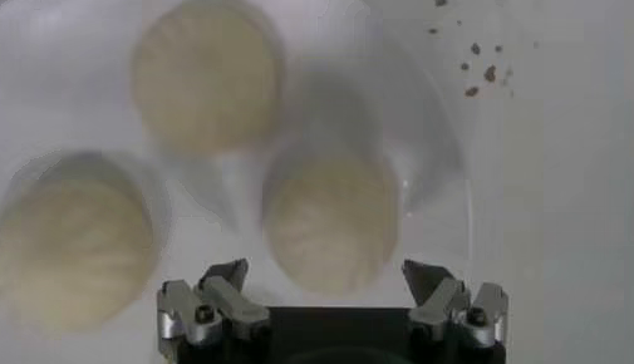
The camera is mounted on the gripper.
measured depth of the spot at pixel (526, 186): 0.299 metres
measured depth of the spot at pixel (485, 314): 0.154 metres
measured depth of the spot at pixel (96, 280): 0.201 metres
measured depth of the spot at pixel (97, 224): 0.205 metres
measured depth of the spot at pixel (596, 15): 0.297 metres
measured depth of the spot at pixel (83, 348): 0.239 metres
